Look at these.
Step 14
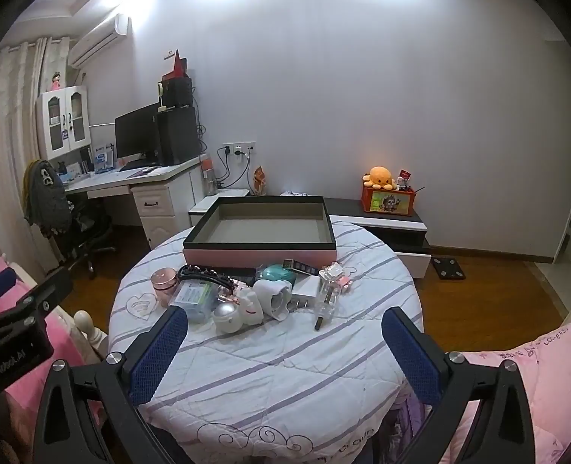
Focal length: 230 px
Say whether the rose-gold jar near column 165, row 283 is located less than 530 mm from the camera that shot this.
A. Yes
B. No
A
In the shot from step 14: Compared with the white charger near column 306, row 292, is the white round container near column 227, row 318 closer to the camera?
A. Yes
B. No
A
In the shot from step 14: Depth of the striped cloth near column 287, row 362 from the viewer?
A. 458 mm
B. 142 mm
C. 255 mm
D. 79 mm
C
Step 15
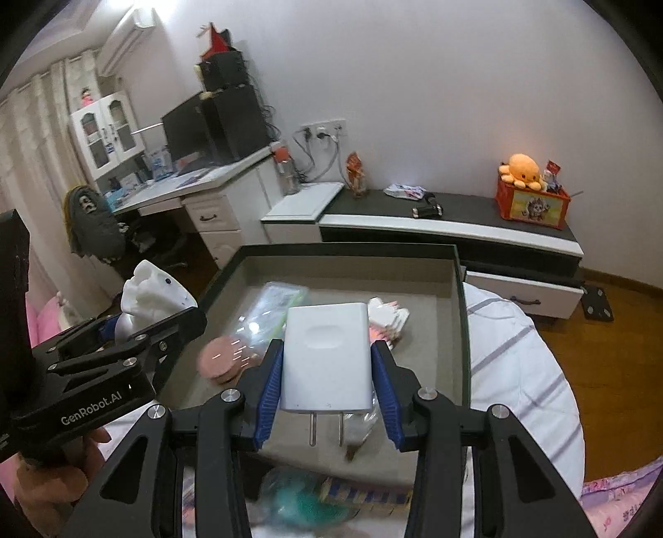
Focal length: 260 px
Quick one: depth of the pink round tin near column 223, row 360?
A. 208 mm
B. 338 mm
A
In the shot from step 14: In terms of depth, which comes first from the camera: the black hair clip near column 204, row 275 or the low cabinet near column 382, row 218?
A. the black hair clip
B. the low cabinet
A
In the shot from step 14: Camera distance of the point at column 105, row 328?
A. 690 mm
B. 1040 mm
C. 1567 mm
B
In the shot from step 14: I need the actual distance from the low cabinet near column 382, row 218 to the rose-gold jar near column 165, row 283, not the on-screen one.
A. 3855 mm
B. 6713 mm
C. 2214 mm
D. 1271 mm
D
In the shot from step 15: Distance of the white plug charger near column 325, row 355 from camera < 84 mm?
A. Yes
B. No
B
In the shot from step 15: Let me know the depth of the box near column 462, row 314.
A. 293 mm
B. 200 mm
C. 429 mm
B
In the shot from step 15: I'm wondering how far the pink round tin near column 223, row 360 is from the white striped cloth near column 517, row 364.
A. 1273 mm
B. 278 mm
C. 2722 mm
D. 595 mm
B
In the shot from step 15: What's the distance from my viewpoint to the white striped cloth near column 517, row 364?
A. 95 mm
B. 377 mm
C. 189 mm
C
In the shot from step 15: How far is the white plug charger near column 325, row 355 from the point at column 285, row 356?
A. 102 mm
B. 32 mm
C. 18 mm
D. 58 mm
C
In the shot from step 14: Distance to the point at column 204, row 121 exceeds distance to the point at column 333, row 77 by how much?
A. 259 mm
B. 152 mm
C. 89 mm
A
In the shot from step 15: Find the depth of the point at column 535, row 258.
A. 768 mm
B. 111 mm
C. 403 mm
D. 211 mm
A
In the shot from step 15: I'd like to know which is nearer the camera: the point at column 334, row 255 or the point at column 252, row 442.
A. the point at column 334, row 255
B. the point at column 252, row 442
B
